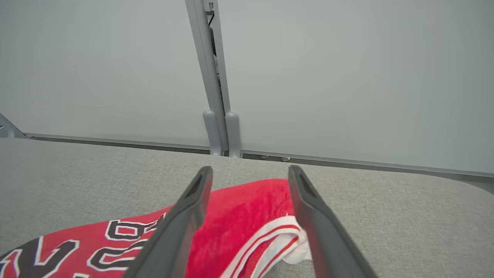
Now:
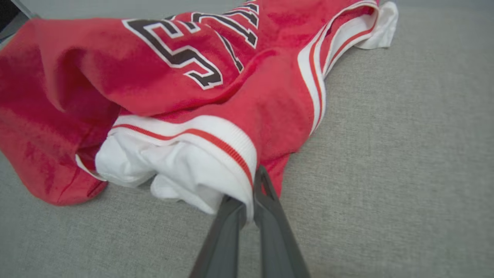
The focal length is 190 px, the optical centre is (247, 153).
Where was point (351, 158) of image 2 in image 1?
out of view
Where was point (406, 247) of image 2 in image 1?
out of view
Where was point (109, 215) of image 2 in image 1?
out of view
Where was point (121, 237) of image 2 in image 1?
out of view
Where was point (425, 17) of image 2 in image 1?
[355, 203]
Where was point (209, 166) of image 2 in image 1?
out of view
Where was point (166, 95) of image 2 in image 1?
out of view
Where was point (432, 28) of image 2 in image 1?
[362, 221]
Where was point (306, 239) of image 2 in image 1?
out of view
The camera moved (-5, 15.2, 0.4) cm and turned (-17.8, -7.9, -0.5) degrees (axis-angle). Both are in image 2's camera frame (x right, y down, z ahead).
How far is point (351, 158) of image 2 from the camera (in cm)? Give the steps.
In image 1: out of view, so can't triangulate
Estimated depth ≈ 14.4 cm
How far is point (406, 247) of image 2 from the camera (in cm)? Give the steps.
In image 1: out of view, so can't triangulate
Estimated depth ≈ 11.7 cm
